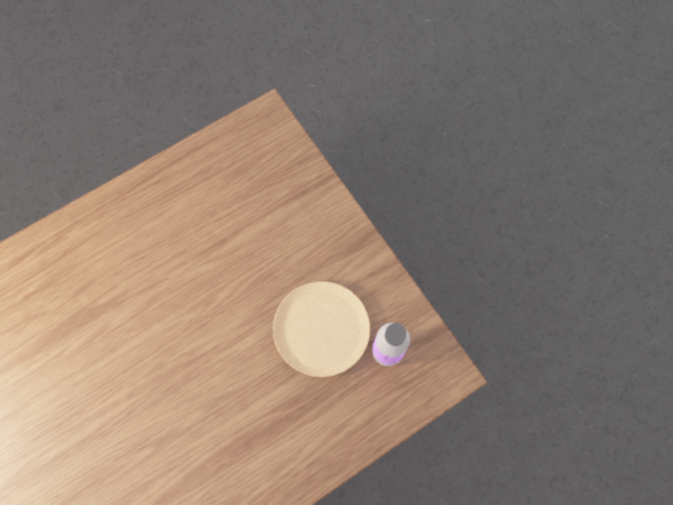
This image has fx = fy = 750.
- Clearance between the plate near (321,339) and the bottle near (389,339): 0.9 cm
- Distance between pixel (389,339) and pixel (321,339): 15.2 cm
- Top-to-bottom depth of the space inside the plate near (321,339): 1.0 cm
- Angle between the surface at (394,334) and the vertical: 90°
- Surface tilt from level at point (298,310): 0°
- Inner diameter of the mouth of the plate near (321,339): 14.6 cm
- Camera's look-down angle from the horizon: 71°
